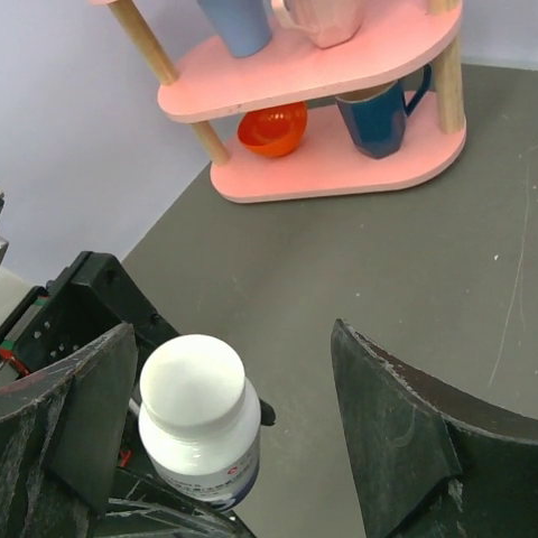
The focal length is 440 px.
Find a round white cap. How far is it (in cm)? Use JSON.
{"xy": [194, 374], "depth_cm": 16.4}
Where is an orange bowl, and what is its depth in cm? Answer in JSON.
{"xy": [271, 131], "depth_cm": 68.7}
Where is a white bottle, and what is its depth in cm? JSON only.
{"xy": [198, 417], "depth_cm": 15.4}
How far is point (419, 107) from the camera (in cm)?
62.4
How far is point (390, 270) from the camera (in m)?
0.546
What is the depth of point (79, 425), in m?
0.094
